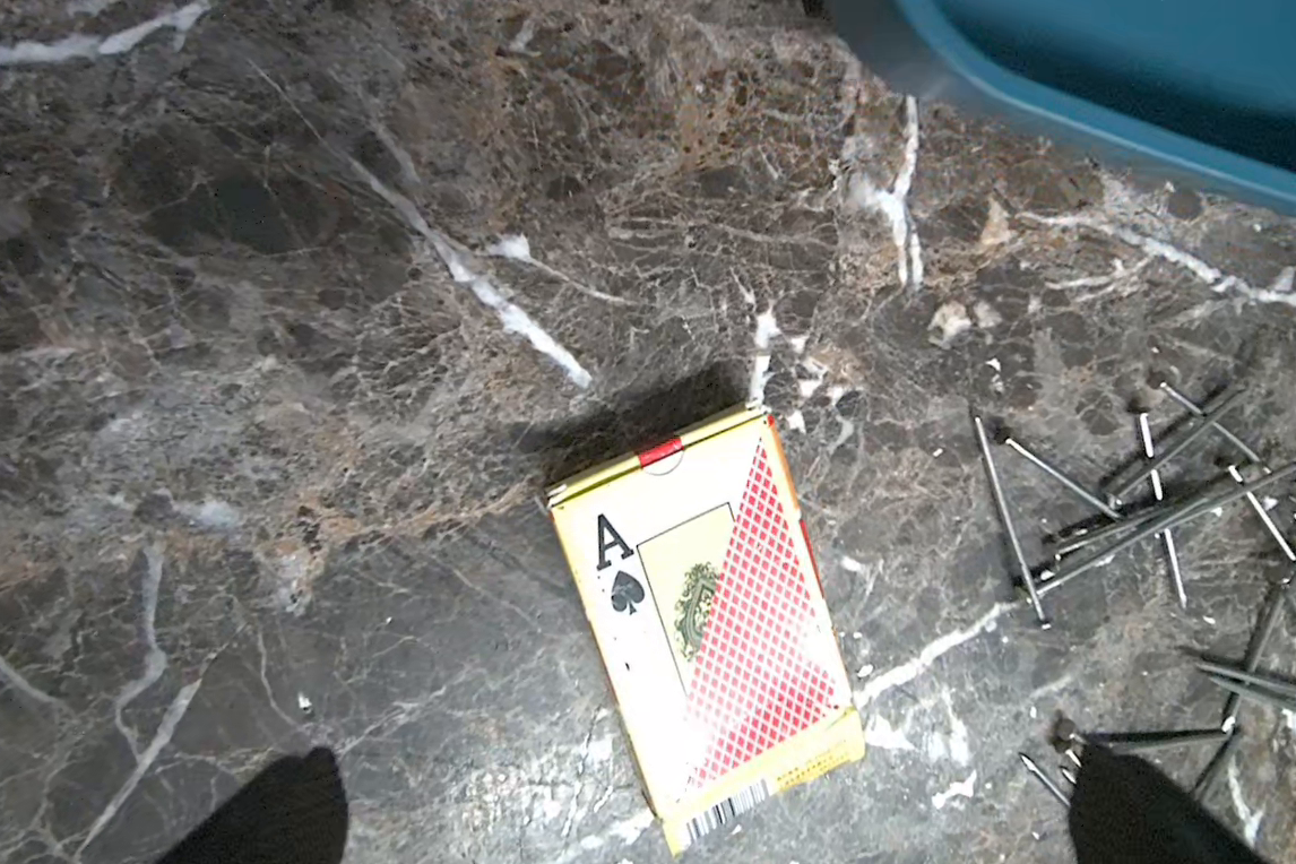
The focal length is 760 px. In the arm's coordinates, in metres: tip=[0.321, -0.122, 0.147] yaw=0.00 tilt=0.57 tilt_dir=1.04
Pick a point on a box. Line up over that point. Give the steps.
Box: pixel (680, 526)
Going straight down, the gripper lands at: (578, 570)
Offset right in the picture ≈ 0.028 m
Offset up in the picture ≈ 0.009 m
Picture right, in the arm's axes = (cos(yaw), sin(yaw)) = (cos(0.00), sin(0.00)) = (1.000, 0.000)
Picture up, in the arm's axes = (-sin(yaw), cos(yaw)) = (0.000, 1.000)
Move = offset right × picture right + offset up × picture up = 0.028 × (1.000, 0.000) + 0.009 × (0.000, 1.000) = (0.028, 0.009) m
Target = tip + move = (0.321, -0.122) + (0.028, 0.009) = (0.349, -0.113) m
Length of the move = √(0.028² + 0.009²) = 0.029 m
Lined up before moving (within 0.02 m)? 0.029 ≥ 0.02, so no
